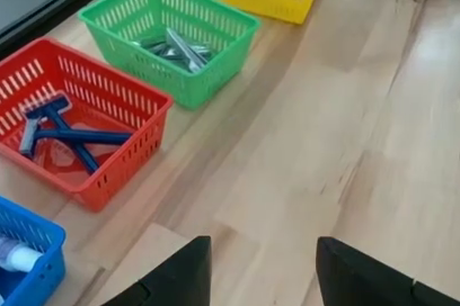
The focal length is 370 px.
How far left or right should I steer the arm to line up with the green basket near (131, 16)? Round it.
Left by 12 cm

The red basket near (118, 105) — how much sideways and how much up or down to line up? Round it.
Left by 12 cm / up by 2 cm

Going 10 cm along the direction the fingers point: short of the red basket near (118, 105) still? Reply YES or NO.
YES

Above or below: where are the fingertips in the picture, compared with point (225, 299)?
Above

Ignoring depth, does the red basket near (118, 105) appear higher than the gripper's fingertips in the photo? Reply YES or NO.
YES

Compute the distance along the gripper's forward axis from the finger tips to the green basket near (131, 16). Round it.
Around 35 cm

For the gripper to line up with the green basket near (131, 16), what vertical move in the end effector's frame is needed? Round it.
Up by 10 cm

